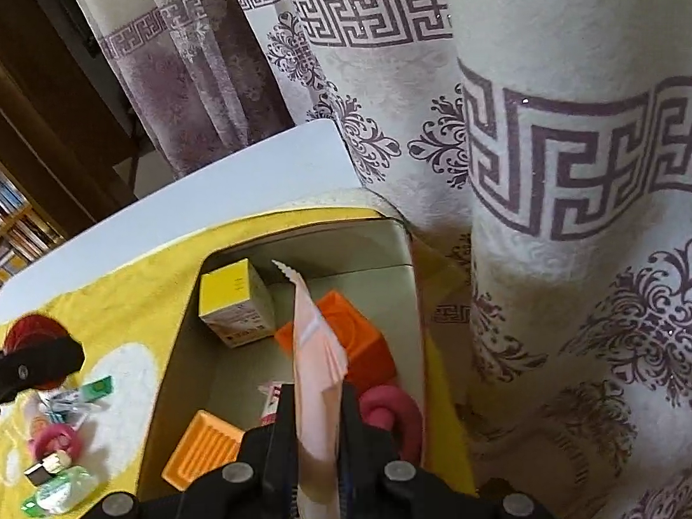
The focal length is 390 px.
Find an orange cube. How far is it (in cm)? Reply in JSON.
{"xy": [370, 360], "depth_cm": 23.3}
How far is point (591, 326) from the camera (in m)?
0.17
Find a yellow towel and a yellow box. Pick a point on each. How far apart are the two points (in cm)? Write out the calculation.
Yellow towel: pixel (126, 319), depth: about 41.5 cm
Yellow box: pixel (235, 305), depth: about 28.9 cm
Gap across the image: about 16.0 cm
Depth gap = 41.5 - 28.9 = 12.6 cm
Straight-line distance = sqrt(gap across the image^2 + depth gap^2) = sqrt(16.0^2 + 12.6^2) = 20.4 cm
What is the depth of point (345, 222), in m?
0.29
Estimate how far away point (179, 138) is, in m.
0.65
